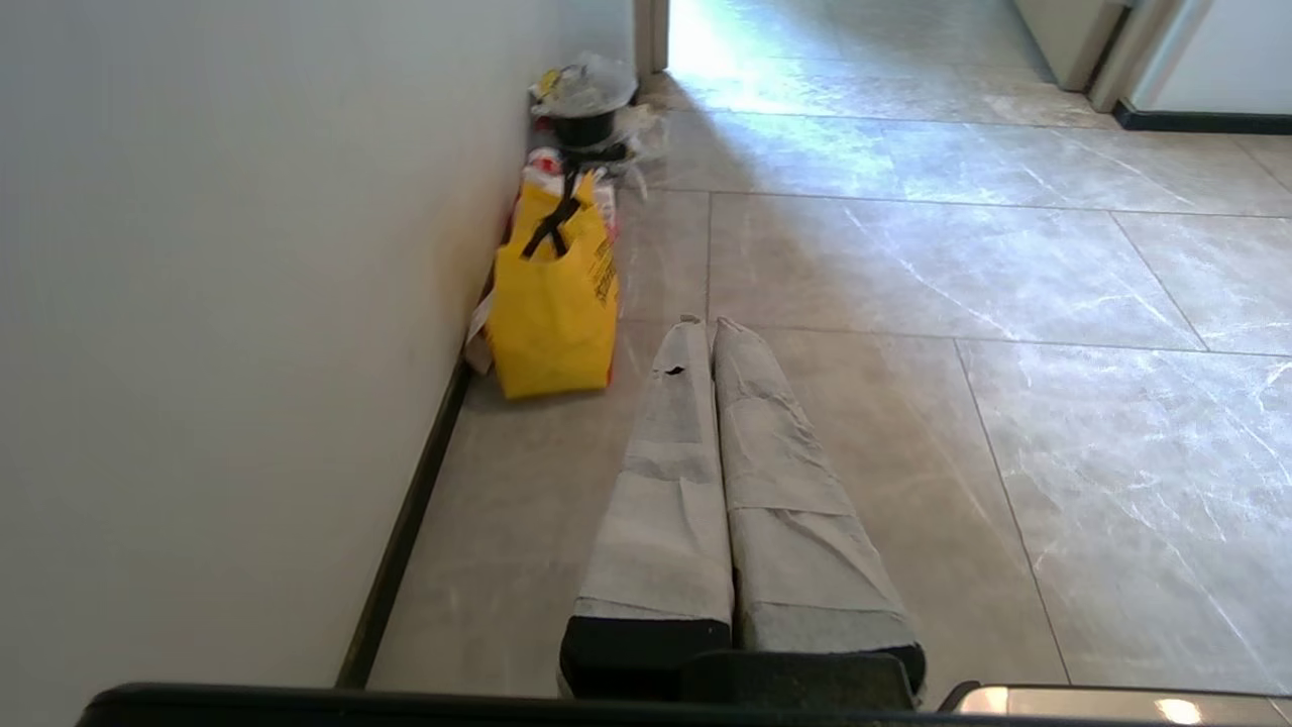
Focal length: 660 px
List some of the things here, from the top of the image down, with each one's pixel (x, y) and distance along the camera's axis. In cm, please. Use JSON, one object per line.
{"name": "clear plastic bag", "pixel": [594, 85], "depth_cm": 131.9}
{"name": "clear plastic bag", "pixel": [643, 130], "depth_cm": 141.0}
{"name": "black pot", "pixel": [575, 132], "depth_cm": 132.6}
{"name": "yellow shopping bag", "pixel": [551, 324], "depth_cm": 87.6}

